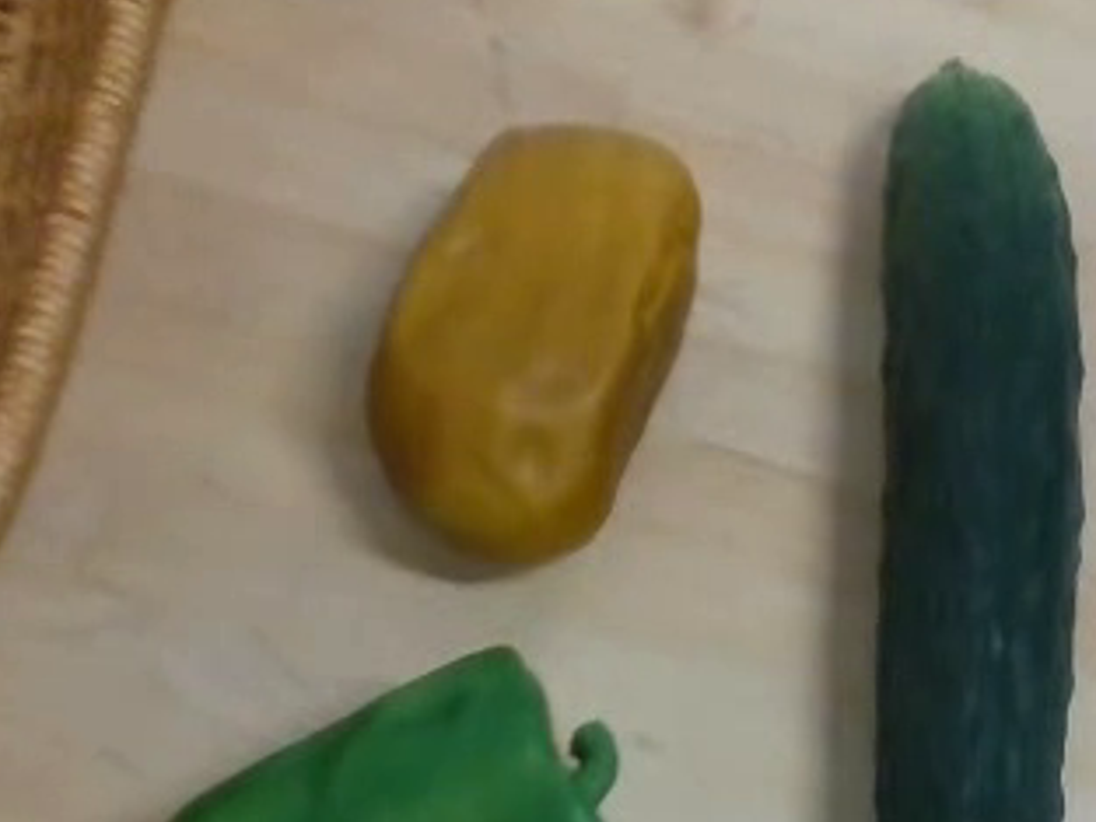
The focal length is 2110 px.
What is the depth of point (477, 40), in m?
0.459
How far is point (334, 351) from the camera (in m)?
0.434
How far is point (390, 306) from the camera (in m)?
0.411
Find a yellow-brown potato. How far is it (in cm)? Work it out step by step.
Location: (544, 306)
Opposite edges: (447, 536), (617, 129)
Apparent size = √((617 - 447)² + (536 - 129)²) = 441 px
Real size ≈ 8.5 cm
Depth = focal length · real size / apparent size = 2110 · 8.5 / 441 = 40.7 cm
